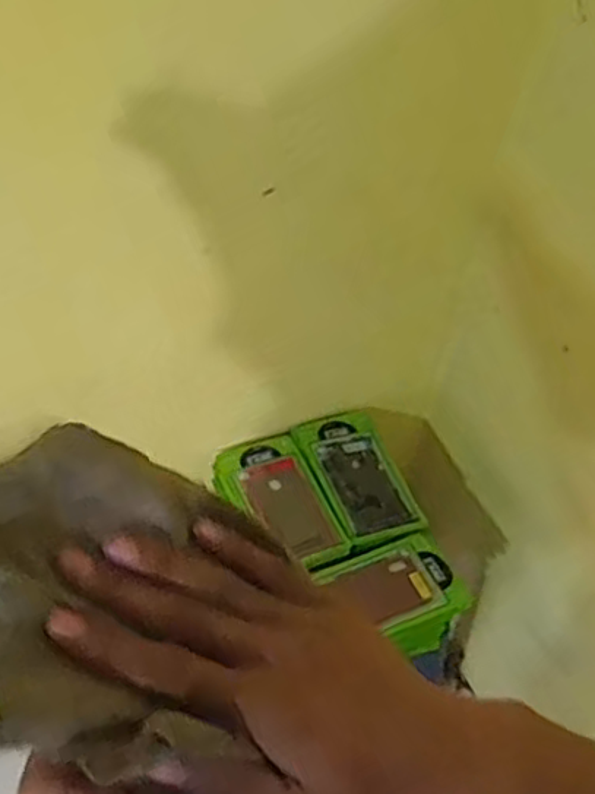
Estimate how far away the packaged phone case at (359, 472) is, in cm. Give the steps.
Endpoints: (323, 416), (394, 539)
True size ~ 19.4 cm
Apparent size = sqrt((394 - 323)**2 + (539 - 416)**2) = 142 px
Focal length ~ 820 px
Distance = focal length * true size / apparent size = 820 * 19.4 / 142 = 112.0 cm
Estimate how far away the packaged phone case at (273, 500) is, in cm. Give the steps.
Endpoints: (243, 442), (312, 568)
True size ~ 19.1 cm
Apparent size = sqrt((312 - 243)**2 + (568 - 442)**2) = 144 px
Distance = focal length * true size / apparent size = 820 * 19.1 / 144 = 108.8 cm
